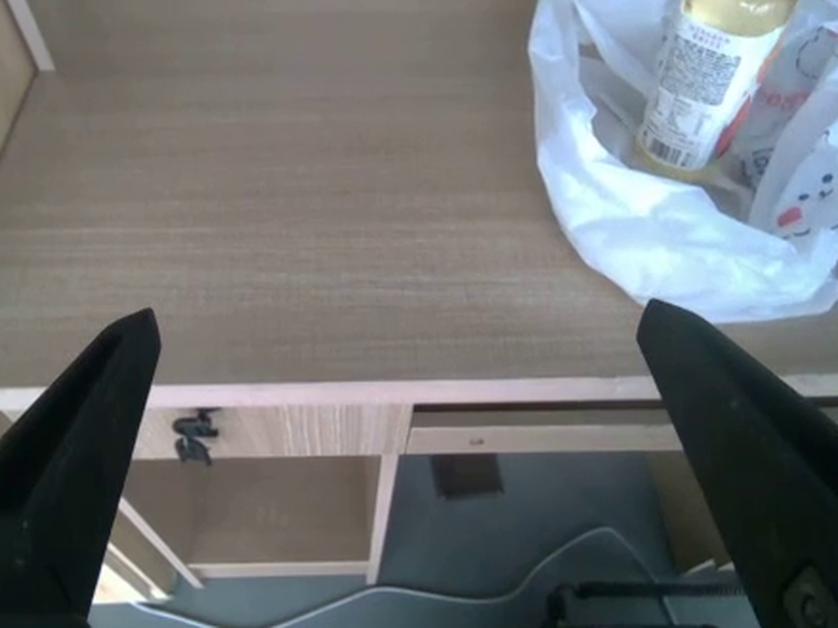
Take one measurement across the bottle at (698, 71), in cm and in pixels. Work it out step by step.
Actual size ≈ 6.3 cm
Opposite edges: (661, 53), (749, 97)
Size in the image = √((749 − 661)² + (97 − 53)²) = 98 px
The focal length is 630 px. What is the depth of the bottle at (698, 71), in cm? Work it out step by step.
Depth = focal length × actual size / size in the image = 630 × 6.3 / 98 = 40.5 cm
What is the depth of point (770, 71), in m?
0.460
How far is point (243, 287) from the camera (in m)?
0.409
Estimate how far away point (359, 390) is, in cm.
37.5
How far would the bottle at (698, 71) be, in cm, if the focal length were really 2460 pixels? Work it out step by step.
Depth = focal length × actual size / size in the image = 2460 × 6.3 / 98 = 158.1 cm
